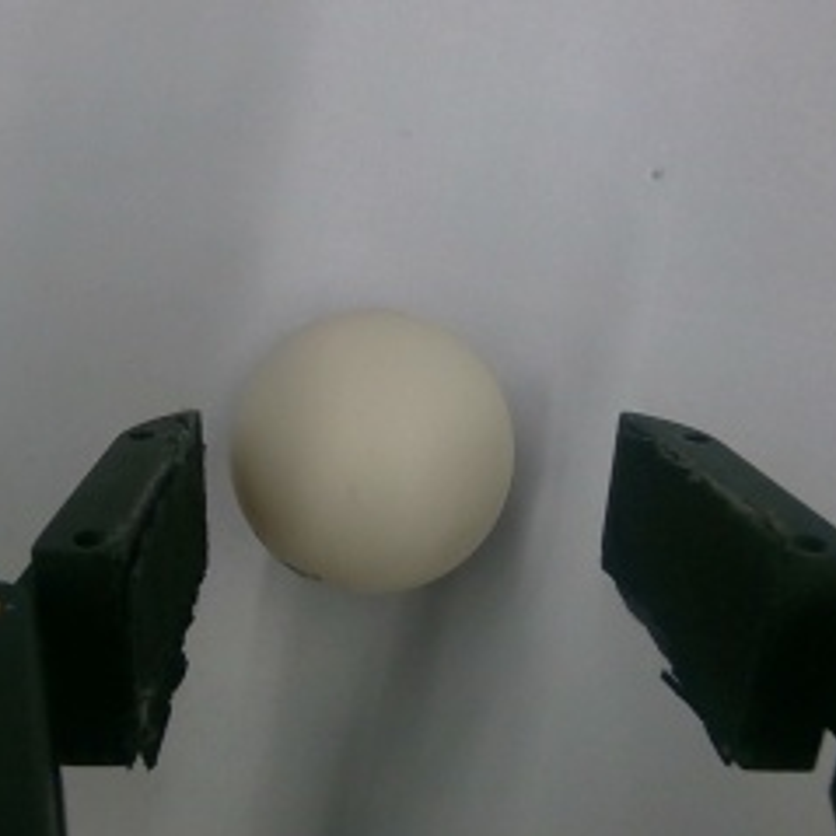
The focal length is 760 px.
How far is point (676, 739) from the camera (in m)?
0.134
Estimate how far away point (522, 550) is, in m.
0.134
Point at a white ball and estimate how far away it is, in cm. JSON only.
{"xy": [372, 452], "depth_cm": 9.7}
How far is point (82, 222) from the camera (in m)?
0.139
